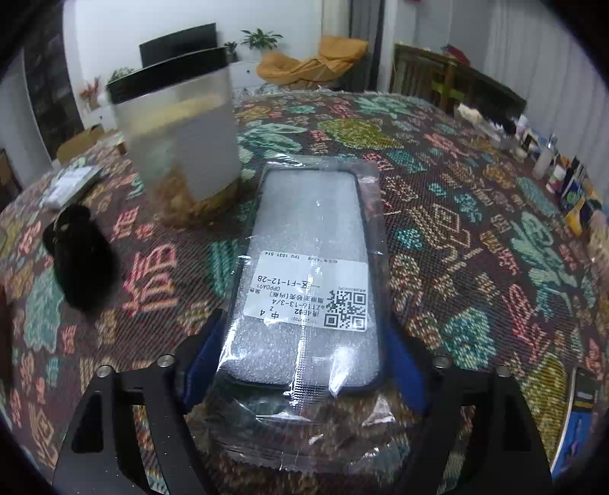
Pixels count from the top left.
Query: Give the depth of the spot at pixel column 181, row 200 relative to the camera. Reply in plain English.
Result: The spot at pixel column 181, row 200 is at a depth of 149 millimetres.
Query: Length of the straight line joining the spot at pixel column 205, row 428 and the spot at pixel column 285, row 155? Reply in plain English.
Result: Measured in 3D, the distance from the spot at pixel column 205, row 428 to the spot at pixel column 285, row 155 is 236 millimetres.
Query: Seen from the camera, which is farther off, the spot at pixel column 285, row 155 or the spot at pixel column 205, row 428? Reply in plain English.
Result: Ranking the spot at pixel column 285, row 155 and the spot at pixel column 205, row 428 by depth, the farther comes out as the spot at pixel column 285, row 155.
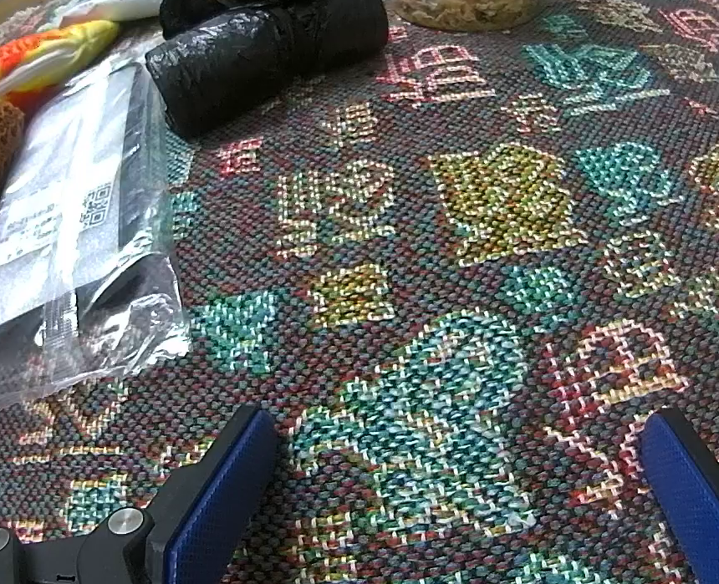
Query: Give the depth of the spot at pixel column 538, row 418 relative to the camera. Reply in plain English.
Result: The spot at pixel column 538, row 418 is at a depth of 118 millimetres.
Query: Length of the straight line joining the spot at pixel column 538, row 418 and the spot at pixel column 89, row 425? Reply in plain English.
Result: Measured in 3D, the distance from the spot at pixel column 538, row 418 to the spot at pixel column 89, row 425 is 128 millimetres.
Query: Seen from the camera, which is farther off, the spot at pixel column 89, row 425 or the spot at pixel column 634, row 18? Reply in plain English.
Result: Ranking the spot at pixel column 89, row 425 and the spot at pixel column 634, row 18 by depth, the farther comes out as the spot at pixel column 634, row 18.
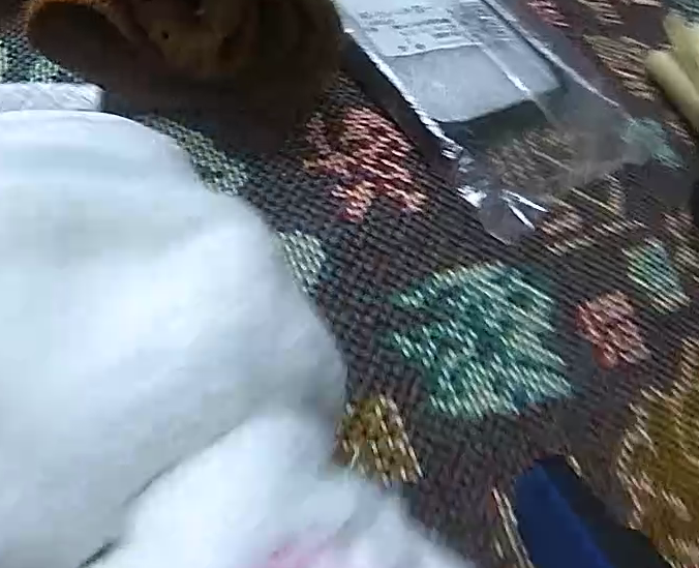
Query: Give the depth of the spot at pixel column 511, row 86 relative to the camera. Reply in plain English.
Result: The spot at pixel column 511, row 86 is at a depth of 210 millimetres.
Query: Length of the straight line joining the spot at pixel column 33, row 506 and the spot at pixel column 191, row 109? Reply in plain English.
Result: Measured in 3D, the distance from the spot at pixel column 33, row 506 to the spot at pixel column 191, row 109 is 139 millimetres.
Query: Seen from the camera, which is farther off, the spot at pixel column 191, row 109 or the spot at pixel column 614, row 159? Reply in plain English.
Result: Ranking the spot at pixel column 191, row 109 and the spot at pixel column 614, row 159 by depth, the farther comes out as the spot at pixel column 614, row 159.
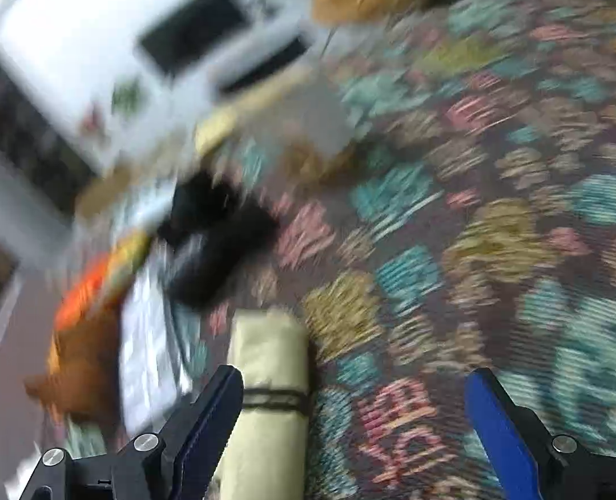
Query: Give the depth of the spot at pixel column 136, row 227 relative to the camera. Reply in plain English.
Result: The spot at pixel column 136, row 227 is at a depth of 421 millimetres.
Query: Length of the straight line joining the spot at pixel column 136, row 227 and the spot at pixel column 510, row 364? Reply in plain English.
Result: Measured in 3D, the distance from the spot at pixel column 136, row 227 to the spot at pixel column 510, row 364 is 434 millimetres.
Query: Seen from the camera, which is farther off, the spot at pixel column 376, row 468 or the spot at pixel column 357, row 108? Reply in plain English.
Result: Ranking the spot at pixel column 376, row 468 and the spot at pixel column 357, row 108 by depth, the farther comes out as the spot at pixel column 357, row 108.
